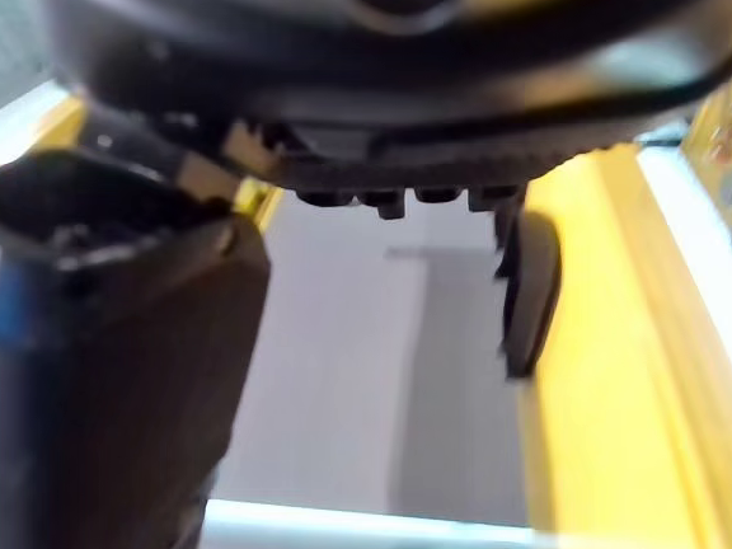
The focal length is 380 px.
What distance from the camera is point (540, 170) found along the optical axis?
7.6cm

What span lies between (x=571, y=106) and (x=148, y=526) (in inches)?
3.75

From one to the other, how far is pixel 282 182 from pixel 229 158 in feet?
0.042

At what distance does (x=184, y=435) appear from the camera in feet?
0.240

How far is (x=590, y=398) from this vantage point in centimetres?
32.2

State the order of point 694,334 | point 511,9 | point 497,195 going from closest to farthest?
point 511,9 < point 497,195 < point 694,334

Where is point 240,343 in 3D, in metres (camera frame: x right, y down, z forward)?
(-0.028, 0.016, 0.086)

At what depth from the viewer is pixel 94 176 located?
2.39 inches

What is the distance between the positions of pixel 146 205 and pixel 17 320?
2.4 centimetres

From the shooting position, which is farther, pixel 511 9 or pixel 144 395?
pixel 144 395

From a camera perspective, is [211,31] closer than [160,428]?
Yes

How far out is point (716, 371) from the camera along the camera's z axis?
18.3 cm

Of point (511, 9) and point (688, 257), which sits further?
point (688, 257)

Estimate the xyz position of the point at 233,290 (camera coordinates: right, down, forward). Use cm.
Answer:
(-2.7, 0.3, 7.8)

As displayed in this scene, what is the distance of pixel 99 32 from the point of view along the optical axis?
0.044 meters

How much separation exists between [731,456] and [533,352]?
1.100 feet

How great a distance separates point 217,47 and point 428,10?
0.93 inches

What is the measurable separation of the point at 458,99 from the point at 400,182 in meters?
0.030

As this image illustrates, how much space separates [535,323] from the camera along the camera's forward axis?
44.4 cm

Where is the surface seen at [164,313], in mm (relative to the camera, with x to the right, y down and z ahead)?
(-32, 6, 62)

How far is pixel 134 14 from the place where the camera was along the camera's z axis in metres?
0.042

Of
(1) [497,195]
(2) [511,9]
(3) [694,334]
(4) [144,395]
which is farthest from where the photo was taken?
(3) [694,334]

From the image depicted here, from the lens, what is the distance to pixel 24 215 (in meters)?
0.054
